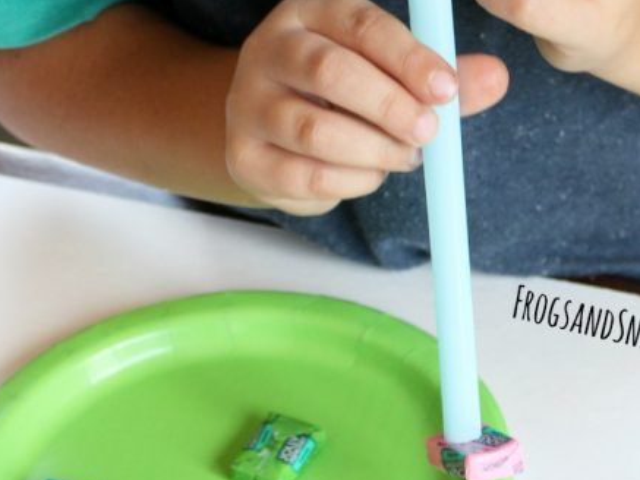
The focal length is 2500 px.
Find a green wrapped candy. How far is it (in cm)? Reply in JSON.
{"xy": [277, 454], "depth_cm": 76.8}
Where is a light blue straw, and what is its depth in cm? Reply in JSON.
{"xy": [435, 37], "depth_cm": 68.4}
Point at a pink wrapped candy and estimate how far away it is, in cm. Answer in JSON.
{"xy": [478, 457], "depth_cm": 74.3}
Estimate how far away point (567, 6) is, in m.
0.718
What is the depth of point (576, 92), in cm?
86.6
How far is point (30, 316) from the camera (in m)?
0.836
